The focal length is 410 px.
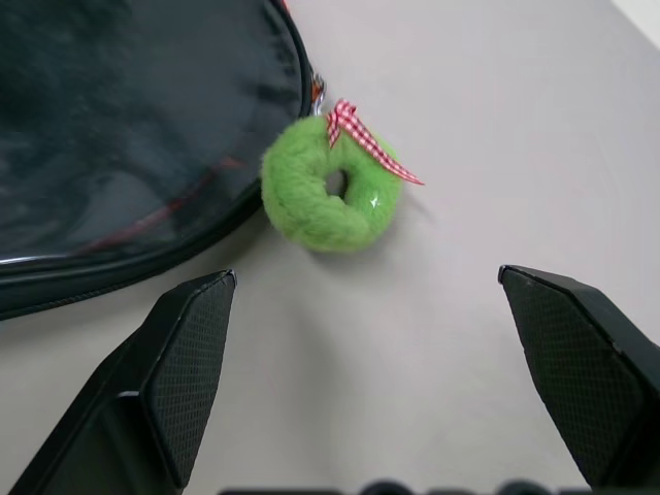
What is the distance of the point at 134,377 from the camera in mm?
60

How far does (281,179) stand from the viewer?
150 mm

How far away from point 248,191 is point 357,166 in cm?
4.8

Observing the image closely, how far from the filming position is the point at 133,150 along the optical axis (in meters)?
0.165

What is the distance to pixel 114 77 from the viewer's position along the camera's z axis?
0.562 ft

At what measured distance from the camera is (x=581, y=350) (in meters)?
0.070

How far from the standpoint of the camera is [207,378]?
3.24 inches

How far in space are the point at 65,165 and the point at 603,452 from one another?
180mm

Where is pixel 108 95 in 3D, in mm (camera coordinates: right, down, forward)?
(-90, -64, 168)

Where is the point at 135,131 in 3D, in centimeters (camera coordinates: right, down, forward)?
(-7.9, -4.9, 16.8)

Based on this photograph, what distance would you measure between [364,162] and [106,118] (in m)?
0.108

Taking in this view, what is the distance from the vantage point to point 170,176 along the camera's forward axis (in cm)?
16.4

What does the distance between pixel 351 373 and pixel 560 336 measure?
0.103 meters

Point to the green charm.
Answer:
(330, 196)

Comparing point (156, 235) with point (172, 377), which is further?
point (156, 235)

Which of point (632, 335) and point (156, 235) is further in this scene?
point (156, 235)

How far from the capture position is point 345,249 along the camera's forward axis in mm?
163
